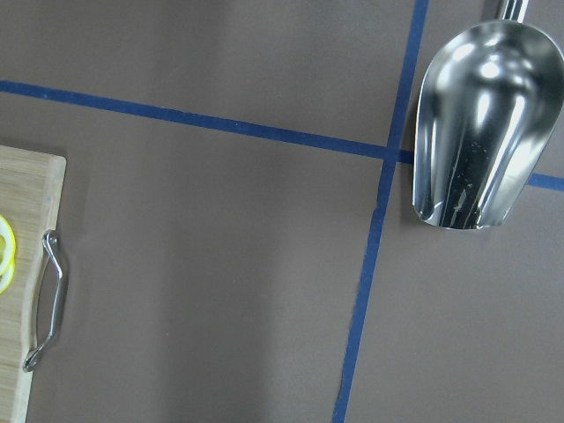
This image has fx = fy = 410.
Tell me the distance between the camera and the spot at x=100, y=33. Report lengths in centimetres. 33.2
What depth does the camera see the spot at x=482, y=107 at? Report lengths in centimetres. 28.9
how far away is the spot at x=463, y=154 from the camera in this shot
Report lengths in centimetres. 29.7
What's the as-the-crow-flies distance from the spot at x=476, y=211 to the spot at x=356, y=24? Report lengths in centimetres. 17.1
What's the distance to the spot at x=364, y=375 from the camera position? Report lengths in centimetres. 32.9
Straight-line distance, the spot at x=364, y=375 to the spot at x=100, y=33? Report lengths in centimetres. 35.1
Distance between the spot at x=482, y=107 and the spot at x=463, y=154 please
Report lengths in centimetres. 3.5
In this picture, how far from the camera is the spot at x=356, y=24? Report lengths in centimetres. 31.9
